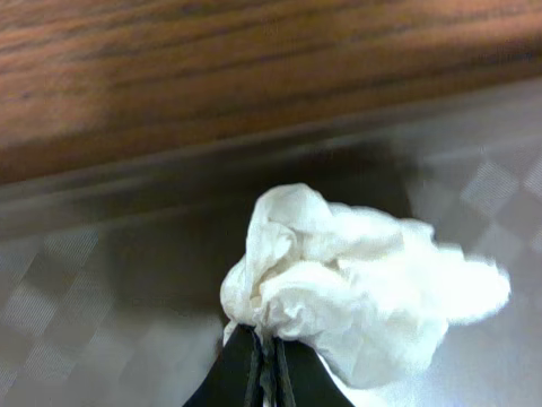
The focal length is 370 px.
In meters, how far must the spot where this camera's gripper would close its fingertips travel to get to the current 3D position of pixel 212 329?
0.018

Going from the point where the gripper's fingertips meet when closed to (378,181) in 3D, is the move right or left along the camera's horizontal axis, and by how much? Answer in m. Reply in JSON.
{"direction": "right", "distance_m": 0.032}

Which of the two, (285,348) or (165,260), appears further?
(165,260)

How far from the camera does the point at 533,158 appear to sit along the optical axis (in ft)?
0.330

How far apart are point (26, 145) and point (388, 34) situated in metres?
0.100

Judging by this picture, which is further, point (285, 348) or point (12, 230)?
point (12, 230)

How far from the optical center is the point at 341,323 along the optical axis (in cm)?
8.1

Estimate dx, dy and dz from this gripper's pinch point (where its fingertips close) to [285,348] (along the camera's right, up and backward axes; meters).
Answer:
(0.006, 0.005, 0.023)

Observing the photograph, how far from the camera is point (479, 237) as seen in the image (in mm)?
104

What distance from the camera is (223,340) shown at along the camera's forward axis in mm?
107

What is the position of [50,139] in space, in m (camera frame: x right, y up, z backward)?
(-0.059, 0.017, -0.096)

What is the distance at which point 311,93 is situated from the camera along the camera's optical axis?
0.317 feet

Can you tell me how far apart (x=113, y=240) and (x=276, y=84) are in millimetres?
61

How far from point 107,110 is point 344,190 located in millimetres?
67

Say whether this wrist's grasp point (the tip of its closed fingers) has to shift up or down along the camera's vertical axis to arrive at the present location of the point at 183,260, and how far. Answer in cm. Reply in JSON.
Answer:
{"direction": "up", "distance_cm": 1.8}

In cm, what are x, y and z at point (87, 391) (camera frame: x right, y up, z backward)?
(-5.5, -5.7, -10.8)

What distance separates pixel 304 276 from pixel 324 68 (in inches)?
2.11

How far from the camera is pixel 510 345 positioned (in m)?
0.110

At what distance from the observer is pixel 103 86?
95 mm

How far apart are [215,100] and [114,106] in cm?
2.7

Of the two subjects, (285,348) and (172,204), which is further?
(172,204)

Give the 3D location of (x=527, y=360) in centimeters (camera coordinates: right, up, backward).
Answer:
(7.7, -4.7, -11.1)

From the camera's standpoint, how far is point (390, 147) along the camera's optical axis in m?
0.099

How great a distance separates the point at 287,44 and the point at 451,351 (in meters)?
0.099

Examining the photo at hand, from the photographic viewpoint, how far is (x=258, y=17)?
0.093 meters
